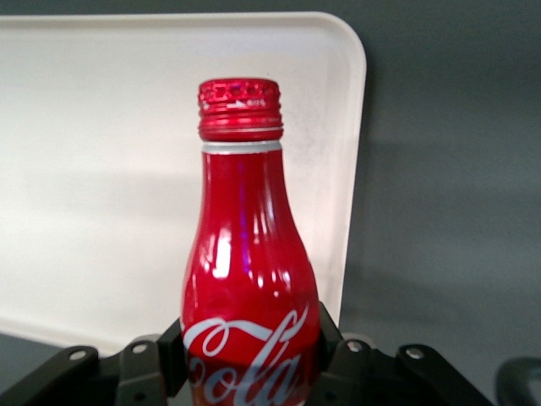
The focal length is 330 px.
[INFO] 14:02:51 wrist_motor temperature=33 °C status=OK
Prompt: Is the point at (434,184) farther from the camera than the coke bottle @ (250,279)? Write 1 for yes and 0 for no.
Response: 1

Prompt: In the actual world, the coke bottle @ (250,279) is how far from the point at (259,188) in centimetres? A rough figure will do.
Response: 3

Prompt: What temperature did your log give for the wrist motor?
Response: The log gave a wrist motor temperature of 33 °C.

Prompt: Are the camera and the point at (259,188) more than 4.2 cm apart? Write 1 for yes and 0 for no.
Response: 1

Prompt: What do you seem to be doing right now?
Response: I seem to be gripping, or getting ready to grip, a red Coca-Cola bottle.

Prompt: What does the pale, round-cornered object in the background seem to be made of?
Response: It looks like it is made of smooth plastic.

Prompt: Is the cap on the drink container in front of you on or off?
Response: The cap is on, so it is closed.

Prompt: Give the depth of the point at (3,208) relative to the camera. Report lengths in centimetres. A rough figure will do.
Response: 30

